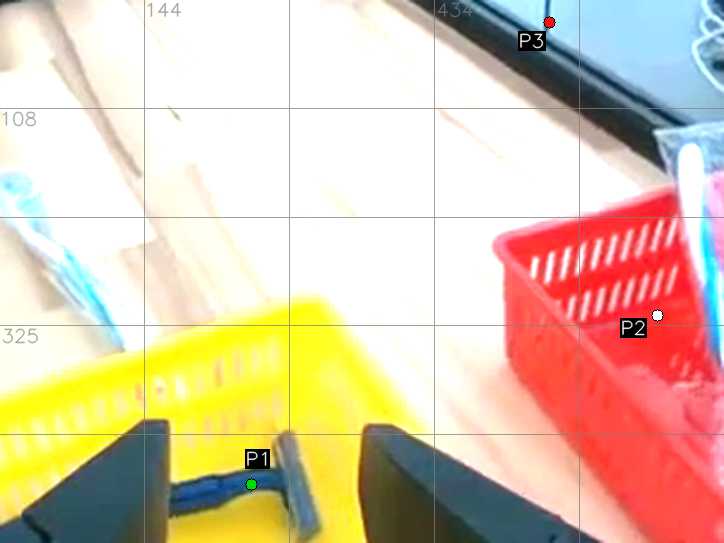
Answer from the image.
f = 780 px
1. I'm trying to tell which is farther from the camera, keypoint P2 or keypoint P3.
keypoint P3
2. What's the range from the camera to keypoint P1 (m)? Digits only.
0.260
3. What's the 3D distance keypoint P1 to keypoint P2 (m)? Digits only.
0.190
